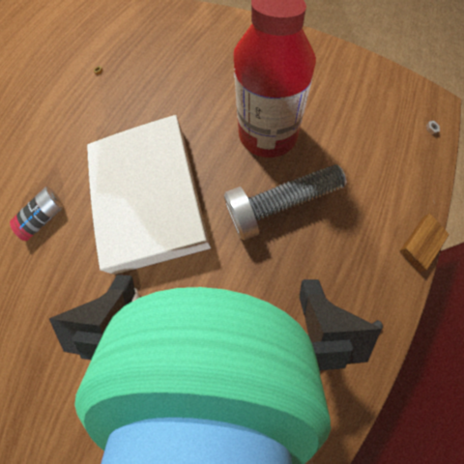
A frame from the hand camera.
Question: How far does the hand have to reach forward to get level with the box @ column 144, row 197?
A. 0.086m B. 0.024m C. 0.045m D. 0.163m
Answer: A

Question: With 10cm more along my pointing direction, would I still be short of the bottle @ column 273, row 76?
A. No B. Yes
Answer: A

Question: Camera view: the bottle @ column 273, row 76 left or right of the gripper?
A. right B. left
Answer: A

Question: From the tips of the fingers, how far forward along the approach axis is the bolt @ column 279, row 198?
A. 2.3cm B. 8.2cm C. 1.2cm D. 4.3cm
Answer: B

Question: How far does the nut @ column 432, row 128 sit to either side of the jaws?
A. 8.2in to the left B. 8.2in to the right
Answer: B

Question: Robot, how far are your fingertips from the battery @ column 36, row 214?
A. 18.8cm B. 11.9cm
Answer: A

